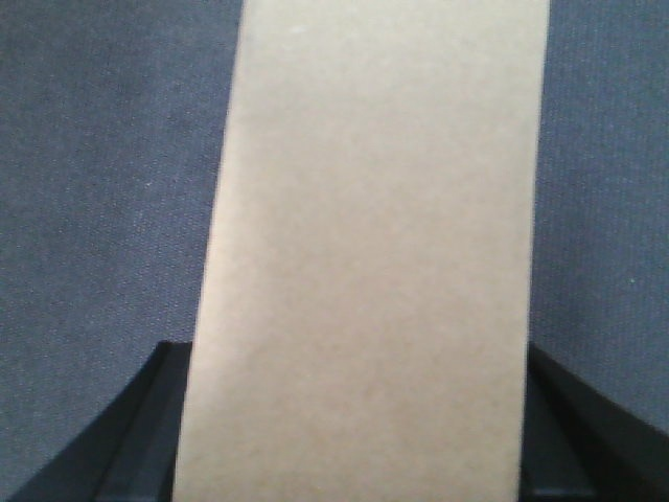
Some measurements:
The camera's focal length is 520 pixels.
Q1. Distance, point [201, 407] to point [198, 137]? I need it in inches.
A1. 8.3 in

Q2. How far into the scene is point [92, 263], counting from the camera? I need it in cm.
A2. 25.1 cm

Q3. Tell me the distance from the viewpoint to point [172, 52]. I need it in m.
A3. 0.270 m

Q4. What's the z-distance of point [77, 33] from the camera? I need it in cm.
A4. 27.3 cm

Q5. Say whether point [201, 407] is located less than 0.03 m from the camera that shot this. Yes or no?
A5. no

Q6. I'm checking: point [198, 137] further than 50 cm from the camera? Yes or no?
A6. no

